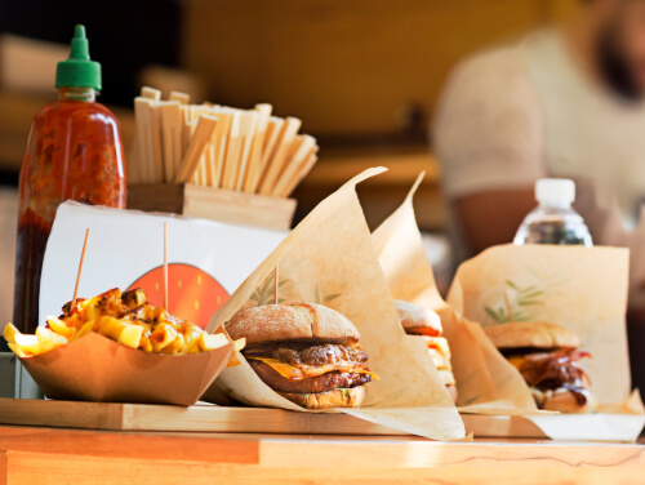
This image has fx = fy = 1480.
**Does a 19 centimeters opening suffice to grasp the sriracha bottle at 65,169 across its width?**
Yes

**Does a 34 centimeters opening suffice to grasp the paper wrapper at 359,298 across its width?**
Yes

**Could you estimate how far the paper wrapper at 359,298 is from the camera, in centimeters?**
120.3 centimeters

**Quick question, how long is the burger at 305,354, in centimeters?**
10.8 centimeters

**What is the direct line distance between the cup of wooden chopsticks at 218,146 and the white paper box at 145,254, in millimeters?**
133 millimeters

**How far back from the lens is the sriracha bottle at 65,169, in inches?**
44.0 inches

